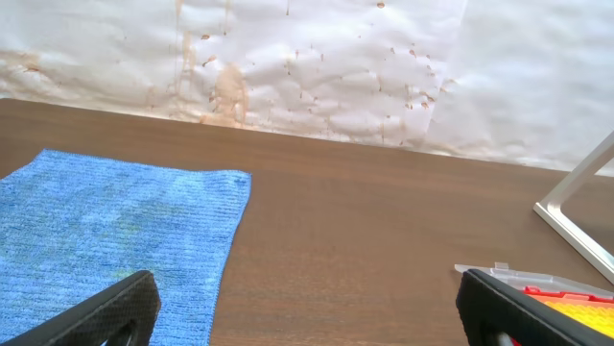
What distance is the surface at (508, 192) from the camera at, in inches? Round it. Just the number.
21

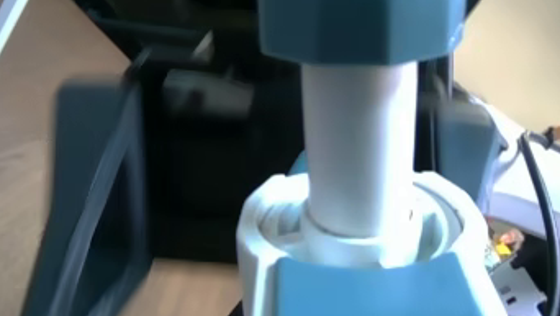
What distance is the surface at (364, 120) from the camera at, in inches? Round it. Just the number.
3

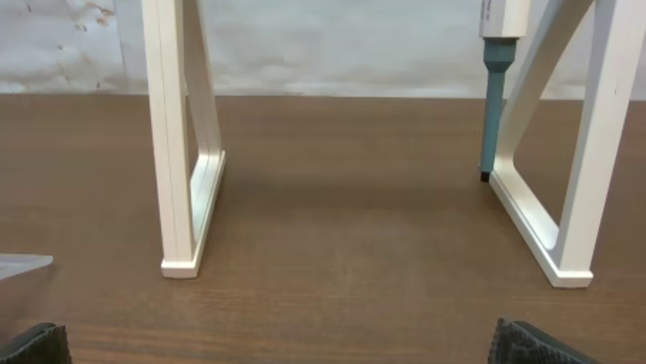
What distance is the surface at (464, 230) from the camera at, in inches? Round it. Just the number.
16

